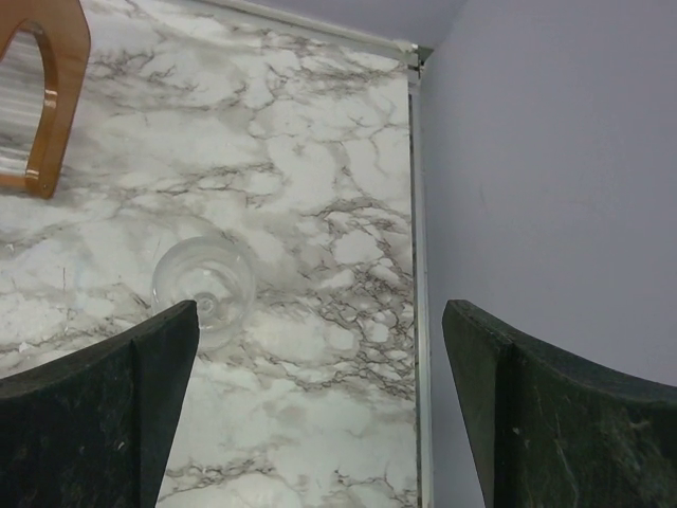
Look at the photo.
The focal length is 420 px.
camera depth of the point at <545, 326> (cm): 34.8
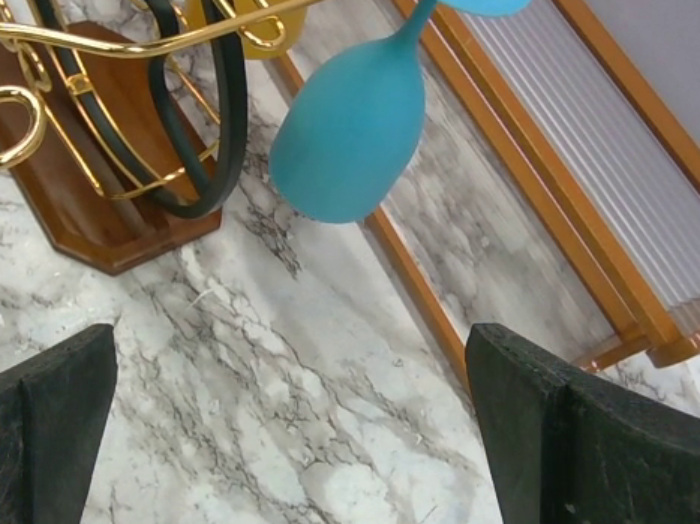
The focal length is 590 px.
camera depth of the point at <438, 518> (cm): 42.0
